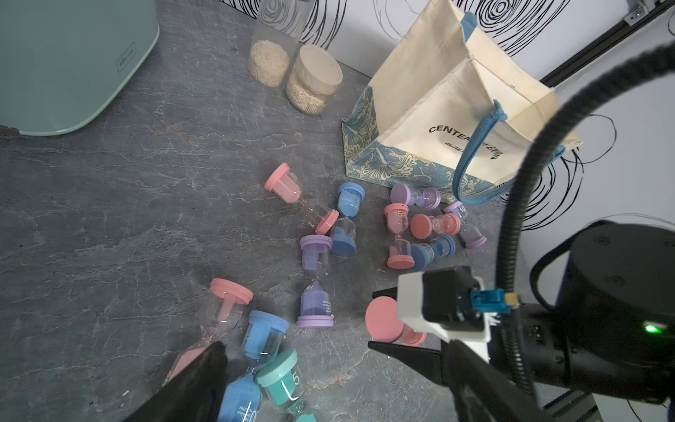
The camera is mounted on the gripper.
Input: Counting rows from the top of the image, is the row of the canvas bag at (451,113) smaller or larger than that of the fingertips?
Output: smaller
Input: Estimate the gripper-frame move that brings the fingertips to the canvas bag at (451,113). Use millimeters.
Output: right by 162 millimeters, up by 56 millimeters and forward by 289 millimeters
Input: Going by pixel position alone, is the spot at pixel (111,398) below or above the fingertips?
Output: below
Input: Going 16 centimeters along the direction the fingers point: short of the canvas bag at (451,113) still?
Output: yep
